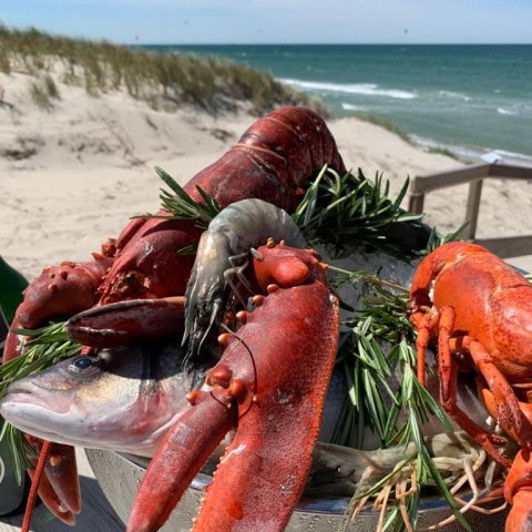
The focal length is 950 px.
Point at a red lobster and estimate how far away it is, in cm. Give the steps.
Location: (159, 241)
Edges: (6, 357), (318, 118)
Span in pixels = √((318 - 6)² + (357 - 118)²) = 393 px
Physical span ≈ 27.0 cm
Depth = focal length × physical span / span in pixels = 950 × 27.0 / 393 = 65.3 cm
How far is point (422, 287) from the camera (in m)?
0.605
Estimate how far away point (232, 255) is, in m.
0.553
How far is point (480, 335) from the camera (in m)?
0.551
